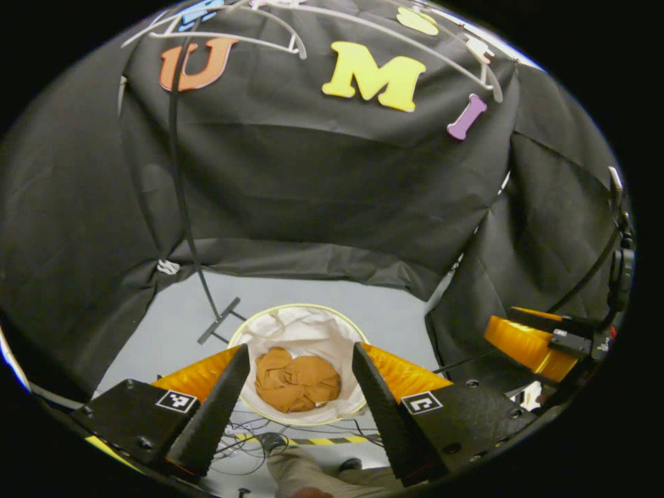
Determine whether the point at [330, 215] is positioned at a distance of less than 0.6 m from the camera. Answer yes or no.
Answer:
No.
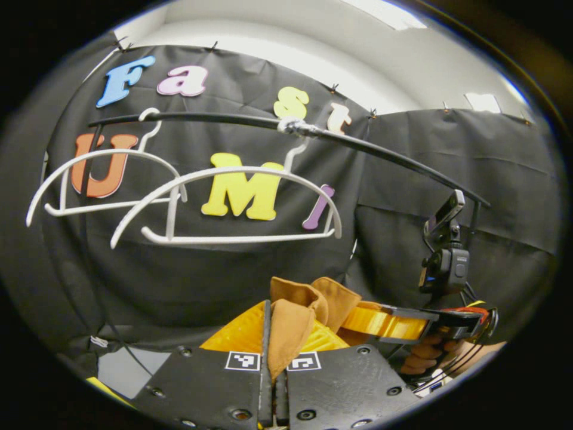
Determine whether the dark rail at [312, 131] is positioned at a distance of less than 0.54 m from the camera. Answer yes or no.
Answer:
Yes.
